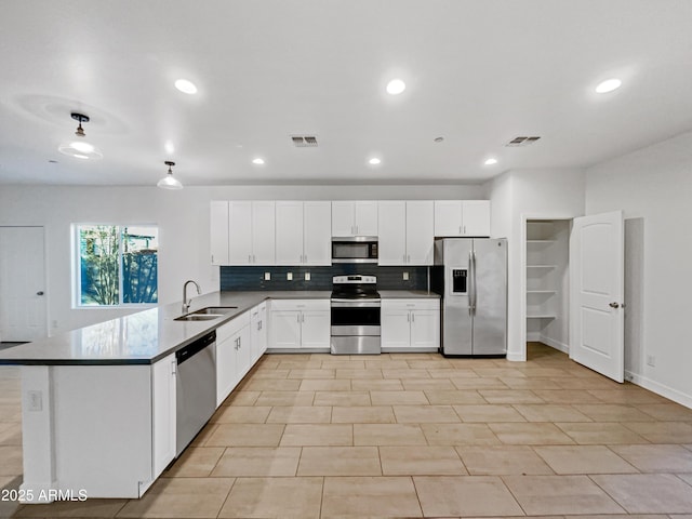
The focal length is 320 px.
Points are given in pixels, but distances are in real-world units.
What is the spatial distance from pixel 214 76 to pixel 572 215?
4650 mm

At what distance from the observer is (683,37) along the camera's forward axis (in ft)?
5.70

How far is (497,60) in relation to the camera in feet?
6.39

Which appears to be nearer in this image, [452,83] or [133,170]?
[452,83]

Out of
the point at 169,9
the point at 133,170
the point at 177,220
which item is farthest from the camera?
the point at 177,220

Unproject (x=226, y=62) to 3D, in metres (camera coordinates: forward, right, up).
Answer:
(1.96, -0.74, 1.22)

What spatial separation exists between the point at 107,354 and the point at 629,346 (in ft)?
16.9

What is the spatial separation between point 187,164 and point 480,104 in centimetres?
358

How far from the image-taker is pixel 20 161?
4.01 metres

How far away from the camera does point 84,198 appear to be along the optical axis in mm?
5344

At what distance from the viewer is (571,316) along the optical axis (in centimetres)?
450

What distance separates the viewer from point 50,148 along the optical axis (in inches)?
140

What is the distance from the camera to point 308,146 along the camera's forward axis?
350 centimetres

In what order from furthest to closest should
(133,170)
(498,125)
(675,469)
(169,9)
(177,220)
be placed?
(177,220) > (133,170) > (498,125) > (675,469) > (169,9)

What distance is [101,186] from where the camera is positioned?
210 inches

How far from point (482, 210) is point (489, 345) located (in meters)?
2.05

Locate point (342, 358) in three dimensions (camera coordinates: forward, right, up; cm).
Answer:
(453, -5, -142)

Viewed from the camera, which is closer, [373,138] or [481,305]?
[373,138]

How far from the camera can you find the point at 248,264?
5031 mm

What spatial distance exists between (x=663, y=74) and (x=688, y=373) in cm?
281

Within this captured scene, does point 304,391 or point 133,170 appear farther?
point 133,170

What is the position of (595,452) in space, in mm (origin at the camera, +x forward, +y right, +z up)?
(2369, 1864, -1444)

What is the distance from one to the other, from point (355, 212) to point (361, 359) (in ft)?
7.27
